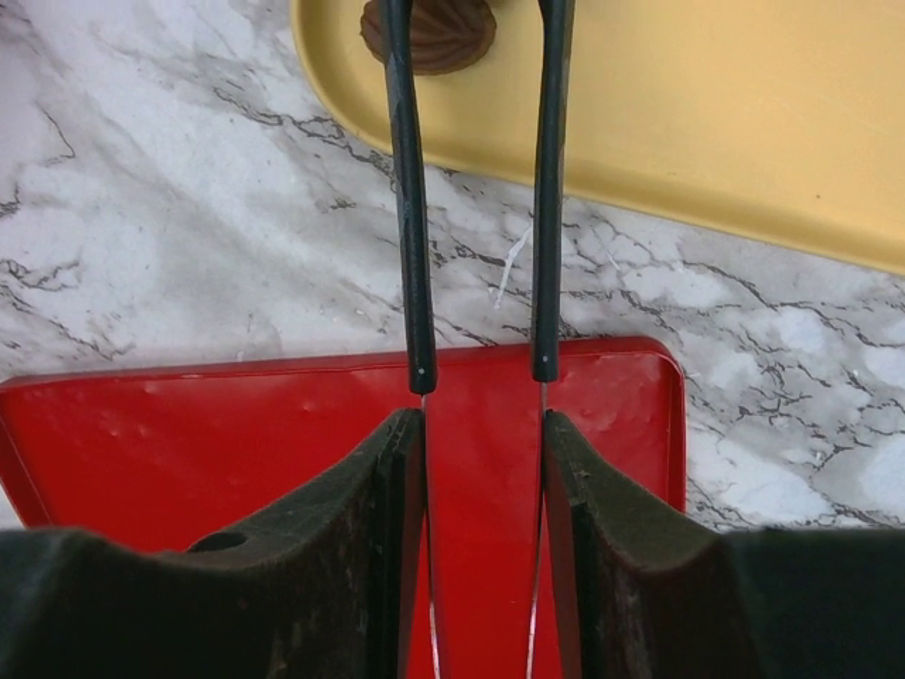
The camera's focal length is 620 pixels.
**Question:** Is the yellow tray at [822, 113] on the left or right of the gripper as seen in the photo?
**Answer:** right

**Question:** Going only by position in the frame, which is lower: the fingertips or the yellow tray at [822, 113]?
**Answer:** the fingertips

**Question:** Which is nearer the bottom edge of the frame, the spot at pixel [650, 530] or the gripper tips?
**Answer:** the spot at pixel [650, 530]

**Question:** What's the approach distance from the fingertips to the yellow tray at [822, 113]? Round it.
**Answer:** approximately 3 in

